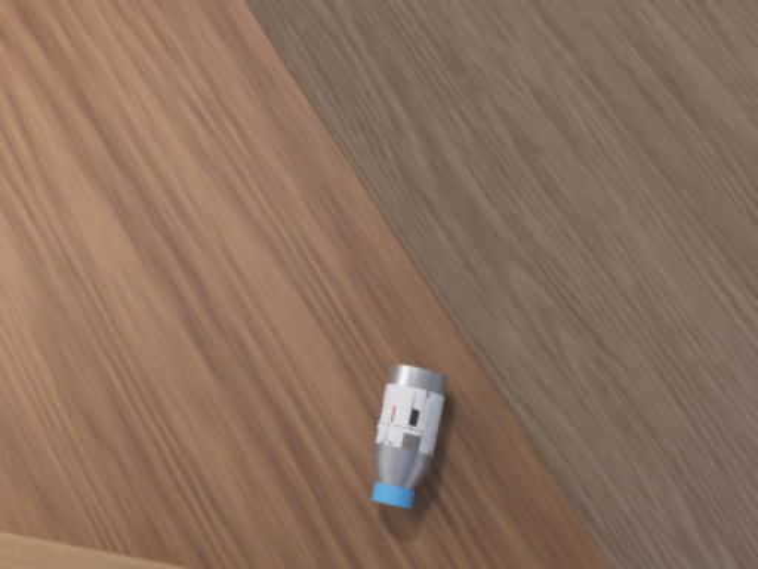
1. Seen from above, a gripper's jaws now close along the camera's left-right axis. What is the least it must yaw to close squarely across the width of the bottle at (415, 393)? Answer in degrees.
13
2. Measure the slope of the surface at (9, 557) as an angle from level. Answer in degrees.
0
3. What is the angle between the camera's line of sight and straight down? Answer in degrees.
14
